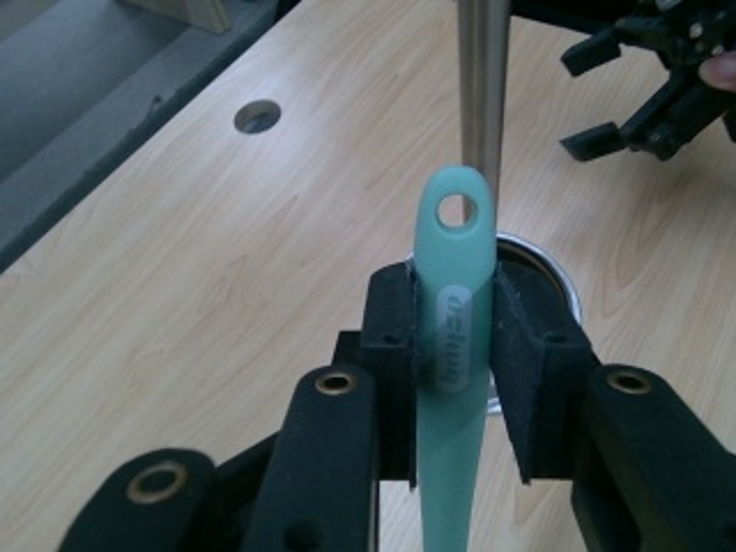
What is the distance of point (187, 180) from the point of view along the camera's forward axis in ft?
1.585

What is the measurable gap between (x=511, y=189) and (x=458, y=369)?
1.099 feet

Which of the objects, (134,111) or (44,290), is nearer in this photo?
(44,290)

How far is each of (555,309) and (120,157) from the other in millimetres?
1535

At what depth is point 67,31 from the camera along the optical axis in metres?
1.771

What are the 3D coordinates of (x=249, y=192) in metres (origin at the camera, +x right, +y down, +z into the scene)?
(-0.107, -0.076, 0.463)

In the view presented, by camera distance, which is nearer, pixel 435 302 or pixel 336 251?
pixel 435 302

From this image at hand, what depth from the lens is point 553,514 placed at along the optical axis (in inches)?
11.48

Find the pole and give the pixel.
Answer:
(484, 95)

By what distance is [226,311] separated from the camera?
404 millimetres

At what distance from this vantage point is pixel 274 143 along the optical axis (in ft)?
1.602

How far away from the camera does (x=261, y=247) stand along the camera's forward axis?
43.0cm

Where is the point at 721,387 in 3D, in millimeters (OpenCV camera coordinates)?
(229, 73, 307)

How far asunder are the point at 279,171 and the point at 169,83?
50.34 inches

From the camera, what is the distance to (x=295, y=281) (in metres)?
0.406

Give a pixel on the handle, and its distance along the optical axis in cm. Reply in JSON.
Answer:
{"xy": [449, 311], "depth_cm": 10.2}

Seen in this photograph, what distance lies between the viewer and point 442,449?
125mm

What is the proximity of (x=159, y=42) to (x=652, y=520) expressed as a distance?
1.915 meters

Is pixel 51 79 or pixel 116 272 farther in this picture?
pixel 51 79
